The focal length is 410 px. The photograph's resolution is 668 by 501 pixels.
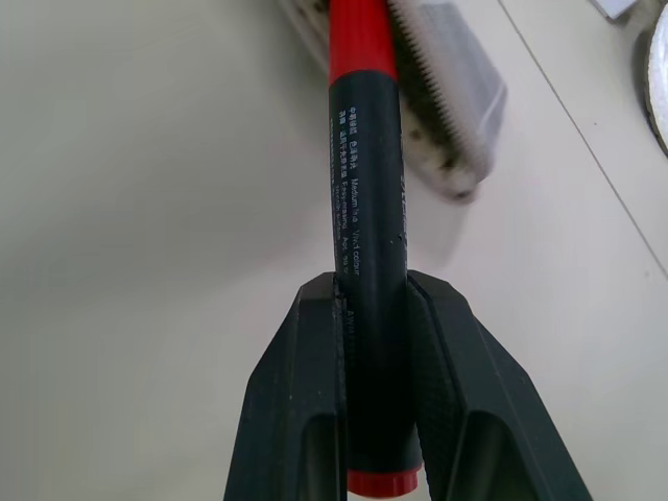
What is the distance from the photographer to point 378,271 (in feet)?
0.272

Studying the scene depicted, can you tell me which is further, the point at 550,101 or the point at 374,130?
the point at 550,101

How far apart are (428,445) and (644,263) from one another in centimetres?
29.7

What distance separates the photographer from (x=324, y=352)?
0.063 m

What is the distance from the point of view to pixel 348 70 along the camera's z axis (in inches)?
3.66

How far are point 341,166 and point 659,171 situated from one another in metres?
0.334

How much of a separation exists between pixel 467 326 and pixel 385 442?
0.028m

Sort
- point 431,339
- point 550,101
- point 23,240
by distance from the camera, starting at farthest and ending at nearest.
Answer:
point 550,101 → point 23,240 → point 431,339

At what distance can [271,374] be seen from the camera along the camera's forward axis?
0.208 feet

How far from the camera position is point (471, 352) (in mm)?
63

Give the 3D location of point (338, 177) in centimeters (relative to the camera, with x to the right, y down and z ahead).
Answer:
(0.2, -1.6, 9.0)

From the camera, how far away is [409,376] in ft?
0.259

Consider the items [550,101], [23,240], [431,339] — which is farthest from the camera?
[550,101]

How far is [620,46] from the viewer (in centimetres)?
30.4

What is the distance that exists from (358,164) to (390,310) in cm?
3.2

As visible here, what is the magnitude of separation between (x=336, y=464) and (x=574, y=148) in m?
0.285

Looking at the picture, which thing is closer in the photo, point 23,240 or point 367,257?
point 367,257

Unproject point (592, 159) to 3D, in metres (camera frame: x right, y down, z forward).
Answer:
(0.179, -0.062, 0.277)

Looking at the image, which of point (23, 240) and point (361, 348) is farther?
point (23, 240)

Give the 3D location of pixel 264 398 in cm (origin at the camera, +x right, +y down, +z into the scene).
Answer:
(-0.9, 2.2, 6.1)

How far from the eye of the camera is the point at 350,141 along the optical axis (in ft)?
0.293

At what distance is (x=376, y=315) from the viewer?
0.081 m

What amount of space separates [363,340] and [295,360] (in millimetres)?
21
